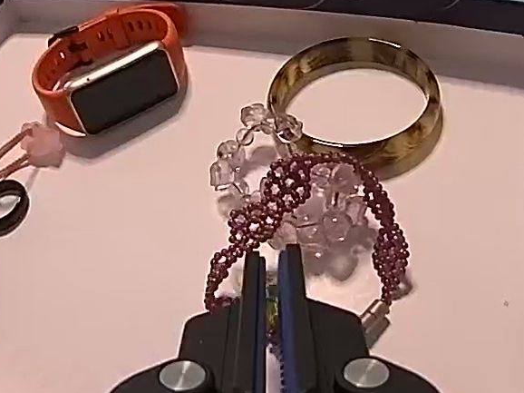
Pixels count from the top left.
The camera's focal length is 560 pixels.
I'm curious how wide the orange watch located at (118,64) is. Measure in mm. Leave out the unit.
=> 61
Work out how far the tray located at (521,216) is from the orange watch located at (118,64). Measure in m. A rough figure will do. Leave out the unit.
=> 0.15
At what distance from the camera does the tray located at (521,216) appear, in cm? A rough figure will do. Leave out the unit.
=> 16
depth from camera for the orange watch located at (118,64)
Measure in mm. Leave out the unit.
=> 206
